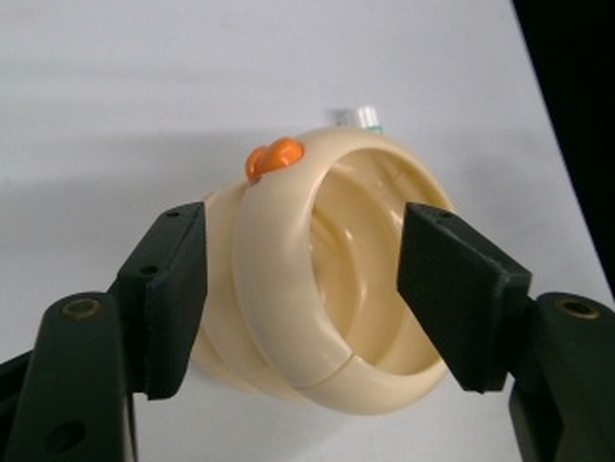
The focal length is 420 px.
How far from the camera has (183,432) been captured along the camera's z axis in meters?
0.182

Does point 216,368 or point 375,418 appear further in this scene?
point 375,418

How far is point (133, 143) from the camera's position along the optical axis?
196 mm

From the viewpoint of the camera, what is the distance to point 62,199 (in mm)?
171

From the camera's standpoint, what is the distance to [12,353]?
0.491ft

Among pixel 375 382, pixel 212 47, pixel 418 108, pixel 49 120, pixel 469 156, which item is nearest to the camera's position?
pixel 375 382

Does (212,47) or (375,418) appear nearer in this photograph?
(212,47)

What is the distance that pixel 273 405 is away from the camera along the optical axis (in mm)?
214

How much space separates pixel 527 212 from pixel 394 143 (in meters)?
0.332

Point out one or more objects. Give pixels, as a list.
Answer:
- container [321, 280]

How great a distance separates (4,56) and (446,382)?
324 millimetres

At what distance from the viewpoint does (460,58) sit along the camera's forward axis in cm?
41.1

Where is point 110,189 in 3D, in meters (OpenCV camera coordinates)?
(-0.091, -0.019, 0.184)

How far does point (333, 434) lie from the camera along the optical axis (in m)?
0.234

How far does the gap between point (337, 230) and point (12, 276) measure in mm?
139

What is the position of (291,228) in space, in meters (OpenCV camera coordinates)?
(-0.005, -0.001, 0.122)

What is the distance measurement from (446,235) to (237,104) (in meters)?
0.179

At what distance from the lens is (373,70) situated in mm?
324
